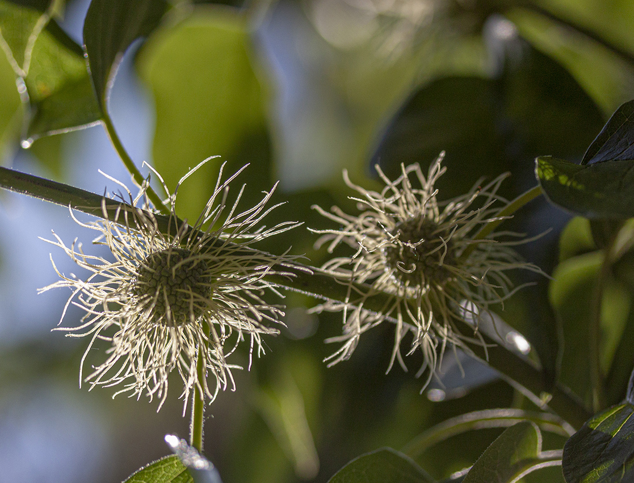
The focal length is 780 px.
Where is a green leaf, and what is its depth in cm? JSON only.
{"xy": [206, 101], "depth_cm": 17.2}
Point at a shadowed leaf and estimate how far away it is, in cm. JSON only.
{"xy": [381, 470], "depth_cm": 11.9}
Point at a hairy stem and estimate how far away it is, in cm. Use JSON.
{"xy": [198, 401], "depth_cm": 11.5}
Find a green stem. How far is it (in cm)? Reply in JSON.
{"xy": [596, 337], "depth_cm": 13.0}
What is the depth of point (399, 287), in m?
0.122
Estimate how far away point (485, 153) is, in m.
0.159
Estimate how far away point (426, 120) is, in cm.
16.0
